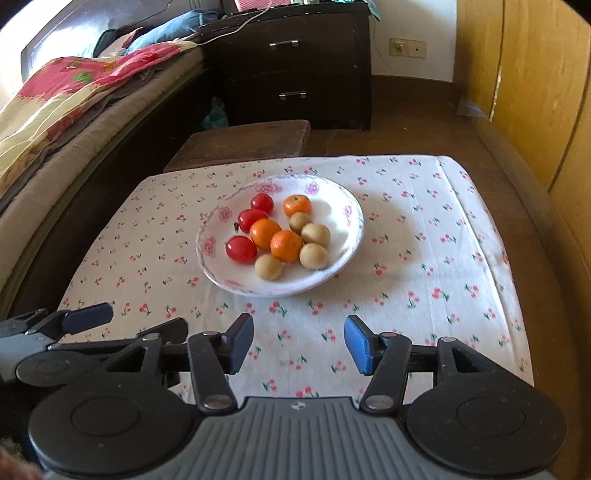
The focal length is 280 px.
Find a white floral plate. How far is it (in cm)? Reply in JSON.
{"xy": [335, 207], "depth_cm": 32.1}
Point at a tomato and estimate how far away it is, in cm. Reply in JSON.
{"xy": [241, 249], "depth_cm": 28.6}
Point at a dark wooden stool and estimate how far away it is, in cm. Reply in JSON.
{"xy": [284, 139], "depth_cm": 48.0}
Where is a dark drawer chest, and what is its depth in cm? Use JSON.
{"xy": [300, 60], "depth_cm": 74.4}
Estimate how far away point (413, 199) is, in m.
0.332
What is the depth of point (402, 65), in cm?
98.8
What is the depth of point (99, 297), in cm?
29.8
